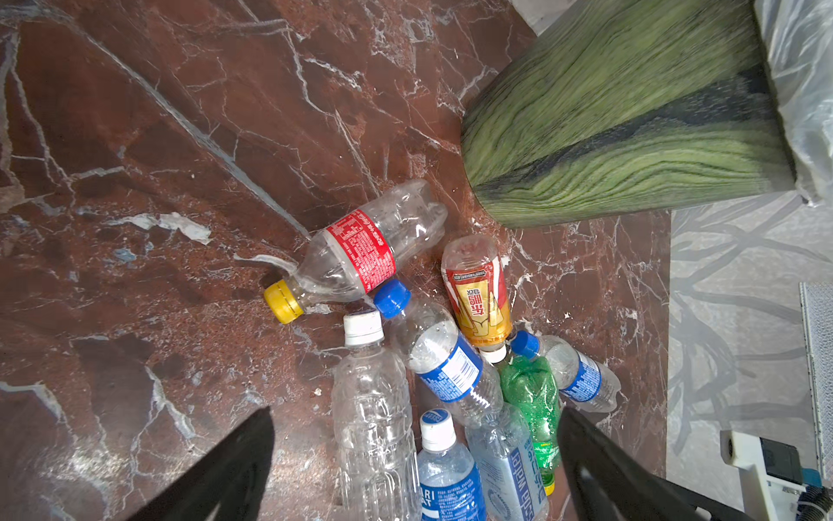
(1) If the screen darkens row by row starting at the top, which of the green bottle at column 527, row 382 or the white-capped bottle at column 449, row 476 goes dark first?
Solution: The green bottle
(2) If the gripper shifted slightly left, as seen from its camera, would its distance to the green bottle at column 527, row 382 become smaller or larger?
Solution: Larger
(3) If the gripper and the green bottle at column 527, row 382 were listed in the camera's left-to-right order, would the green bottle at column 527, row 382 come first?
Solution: No
